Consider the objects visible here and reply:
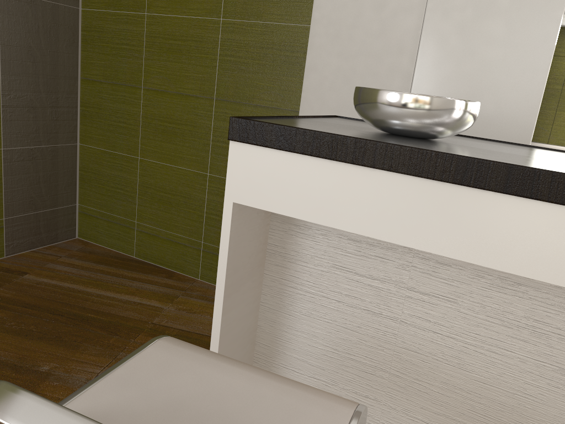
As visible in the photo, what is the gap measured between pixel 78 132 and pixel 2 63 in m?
0.65

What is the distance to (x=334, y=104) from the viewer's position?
2395 mm

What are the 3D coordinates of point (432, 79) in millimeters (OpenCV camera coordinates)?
(665, -587, 2172)

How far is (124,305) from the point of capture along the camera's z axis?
2554 mm

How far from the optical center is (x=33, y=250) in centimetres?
310

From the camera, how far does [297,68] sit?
2.45 m

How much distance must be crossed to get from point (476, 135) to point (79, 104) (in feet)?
7.97

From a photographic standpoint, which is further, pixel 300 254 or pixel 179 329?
pixel 179 329

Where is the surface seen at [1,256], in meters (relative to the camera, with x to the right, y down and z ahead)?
(-1.68, 0.27, 2.92)

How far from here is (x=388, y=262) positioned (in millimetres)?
1213

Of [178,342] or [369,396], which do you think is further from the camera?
[369,396]

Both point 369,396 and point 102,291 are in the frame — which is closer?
point 369,396

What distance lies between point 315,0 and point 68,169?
1932 mm

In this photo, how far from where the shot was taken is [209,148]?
9.10ft

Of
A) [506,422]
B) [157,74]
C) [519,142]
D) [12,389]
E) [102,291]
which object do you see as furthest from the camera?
[157,74]

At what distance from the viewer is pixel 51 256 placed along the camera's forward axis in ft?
9.99

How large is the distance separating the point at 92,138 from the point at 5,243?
2.71 ft

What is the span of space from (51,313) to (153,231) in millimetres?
847

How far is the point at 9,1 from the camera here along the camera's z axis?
263cm

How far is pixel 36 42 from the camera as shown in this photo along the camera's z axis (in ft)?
9.24

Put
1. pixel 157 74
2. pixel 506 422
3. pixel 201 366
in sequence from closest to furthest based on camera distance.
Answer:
1. pixel 201 366
2. pixel 506 422
3. pixel 157 74

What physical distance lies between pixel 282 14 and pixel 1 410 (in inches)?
89.1

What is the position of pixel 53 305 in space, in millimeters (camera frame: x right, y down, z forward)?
(-1156, 469, 2467)
